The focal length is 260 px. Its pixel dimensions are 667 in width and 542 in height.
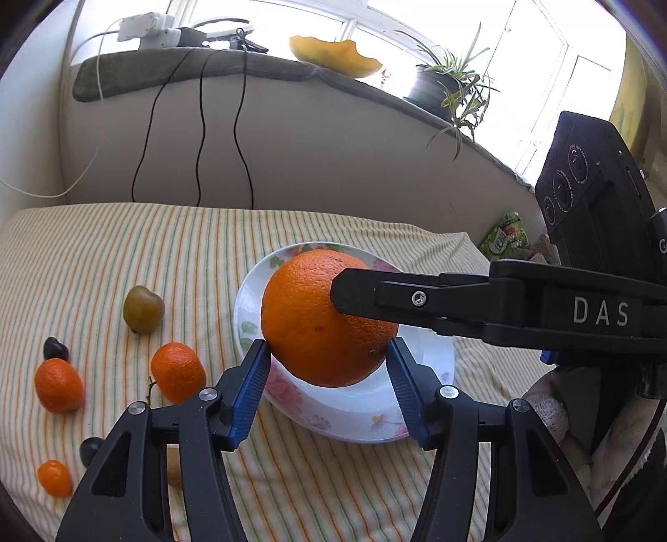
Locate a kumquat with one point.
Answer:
(54, 478)

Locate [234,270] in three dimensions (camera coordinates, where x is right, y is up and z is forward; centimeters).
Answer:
(-8.5, 0.5, 22.1)

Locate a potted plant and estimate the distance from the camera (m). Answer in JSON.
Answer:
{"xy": [434, 90], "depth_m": 0.407}

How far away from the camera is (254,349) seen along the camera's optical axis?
4.01 inches

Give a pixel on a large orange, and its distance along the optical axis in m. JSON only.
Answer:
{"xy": [309, 321], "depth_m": 0.101}

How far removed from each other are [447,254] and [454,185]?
30.0 centimetres

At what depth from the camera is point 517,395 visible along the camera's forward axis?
215 millimetres

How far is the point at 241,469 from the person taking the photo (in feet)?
0.363

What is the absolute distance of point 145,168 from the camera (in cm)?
31.5

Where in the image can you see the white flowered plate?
[437, 365]

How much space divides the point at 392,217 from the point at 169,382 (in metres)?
0.570

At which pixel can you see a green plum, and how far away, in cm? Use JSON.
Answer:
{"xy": [143, 309], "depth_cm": 13.9}

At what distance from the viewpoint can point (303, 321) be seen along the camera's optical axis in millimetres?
101

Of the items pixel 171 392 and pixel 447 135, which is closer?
pixel 171 392

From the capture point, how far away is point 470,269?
0.375m

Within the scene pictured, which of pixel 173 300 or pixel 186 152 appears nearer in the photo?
pixel 173 300

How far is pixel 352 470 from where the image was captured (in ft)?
0.424

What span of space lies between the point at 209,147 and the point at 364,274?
38.1 centimetres

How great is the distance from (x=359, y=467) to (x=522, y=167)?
225.9cm

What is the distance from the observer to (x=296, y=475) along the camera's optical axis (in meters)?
0.117

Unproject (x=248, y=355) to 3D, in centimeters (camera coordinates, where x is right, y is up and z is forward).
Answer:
(-3.2, -3.2, 9.6)

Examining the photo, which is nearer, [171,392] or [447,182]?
[171,392]
